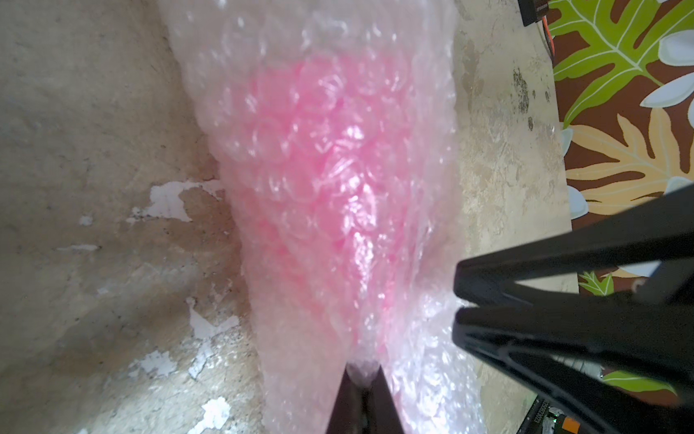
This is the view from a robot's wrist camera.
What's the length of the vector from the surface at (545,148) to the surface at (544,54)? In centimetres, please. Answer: 15.0 cm
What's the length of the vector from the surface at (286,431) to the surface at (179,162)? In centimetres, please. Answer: 13.4 cm
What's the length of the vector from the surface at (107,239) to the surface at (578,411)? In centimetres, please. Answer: 16.7 cm
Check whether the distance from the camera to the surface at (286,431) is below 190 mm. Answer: yes
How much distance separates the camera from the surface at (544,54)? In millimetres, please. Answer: 435 mm
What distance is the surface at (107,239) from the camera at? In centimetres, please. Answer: 11.2 cm
